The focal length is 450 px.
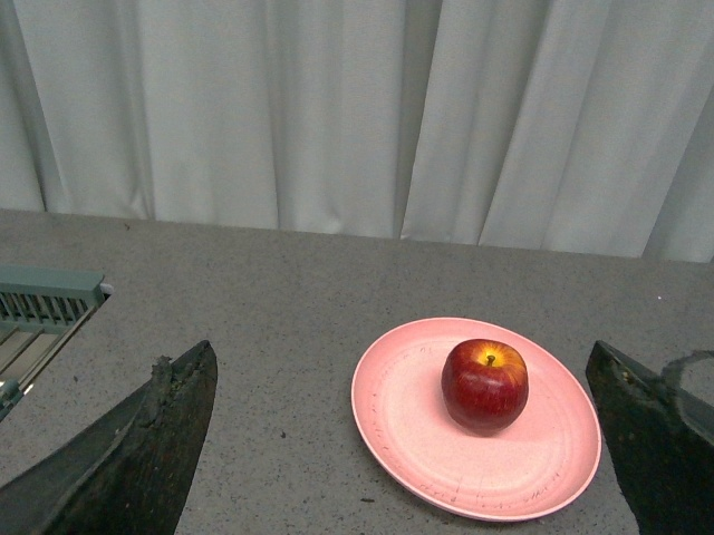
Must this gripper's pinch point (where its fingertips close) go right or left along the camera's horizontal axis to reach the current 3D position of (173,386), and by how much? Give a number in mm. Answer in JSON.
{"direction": "left", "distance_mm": 44}

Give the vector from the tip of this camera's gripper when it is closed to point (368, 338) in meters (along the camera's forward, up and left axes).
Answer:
(0.425, -0.057, -0.004)

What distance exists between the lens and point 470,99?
0.608 meters

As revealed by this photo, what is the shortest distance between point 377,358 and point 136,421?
40.5 cm

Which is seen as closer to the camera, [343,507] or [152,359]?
[343,507]

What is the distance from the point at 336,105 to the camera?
0.635 m

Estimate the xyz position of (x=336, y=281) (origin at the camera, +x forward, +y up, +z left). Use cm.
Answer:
(62.6, -1.0, 2.8)

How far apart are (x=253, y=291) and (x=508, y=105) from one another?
1.435 ft

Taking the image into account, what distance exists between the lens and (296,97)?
0.639 m

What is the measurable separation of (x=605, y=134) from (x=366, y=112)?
33.7cm

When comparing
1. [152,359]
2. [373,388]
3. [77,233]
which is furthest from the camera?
[77,233]

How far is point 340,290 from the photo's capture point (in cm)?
60.8

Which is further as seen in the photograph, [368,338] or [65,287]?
[65,287]

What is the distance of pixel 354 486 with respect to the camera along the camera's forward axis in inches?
14.56

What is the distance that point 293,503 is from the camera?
35.5 centimetres

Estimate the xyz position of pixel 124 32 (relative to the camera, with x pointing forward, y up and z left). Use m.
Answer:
(0.613, 0.336, 0.322)

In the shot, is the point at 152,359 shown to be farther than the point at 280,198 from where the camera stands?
No

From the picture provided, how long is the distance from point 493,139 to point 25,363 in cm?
68.3

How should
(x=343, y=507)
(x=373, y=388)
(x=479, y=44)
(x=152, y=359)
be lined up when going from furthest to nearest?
1. (x=479, y=44)
2. (x=152, y=359)
3. (x=373, y=388)
4. (x=343, y=507)

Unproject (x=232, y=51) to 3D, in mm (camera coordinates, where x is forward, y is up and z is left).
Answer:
(599, 301, 168)

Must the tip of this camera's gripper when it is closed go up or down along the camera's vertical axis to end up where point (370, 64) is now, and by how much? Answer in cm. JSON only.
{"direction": "up", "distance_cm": 30.0}

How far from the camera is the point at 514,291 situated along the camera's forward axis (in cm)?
62.4

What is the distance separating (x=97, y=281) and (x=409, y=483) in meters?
0.488

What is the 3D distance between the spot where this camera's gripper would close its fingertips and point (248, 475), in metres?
0.327

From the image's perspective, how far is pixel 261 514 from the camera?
346mm

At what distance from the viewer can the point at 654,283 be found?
2.174 ft

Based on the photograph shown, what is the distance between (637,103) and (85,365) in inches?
29.73
